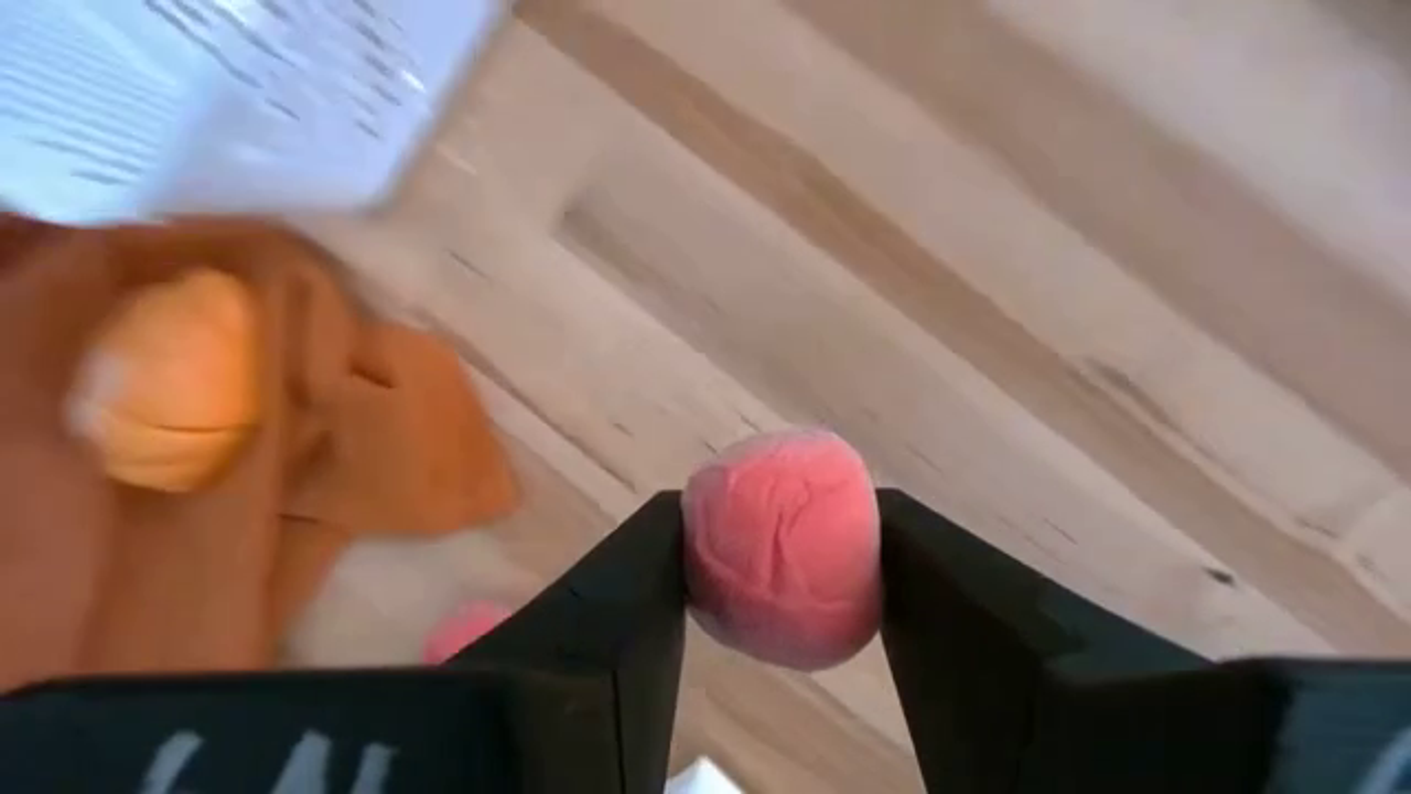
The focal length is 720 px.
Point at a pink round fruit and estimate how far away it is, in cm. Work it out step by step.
Location: (781, 548)
Endpoints: (781, 433), (781, 664)
Apparent span = 664 − 433 = 231 px
Physical span ≈ 3.0 cm
Distance = focal length × physical span ÷ apparent span = 720 × 3.0 ÷ 231 = 9.4 cm
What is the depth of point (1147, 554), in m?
0.201
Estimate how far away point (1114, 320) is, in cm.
19.3
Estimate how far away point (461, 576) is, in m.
0.232
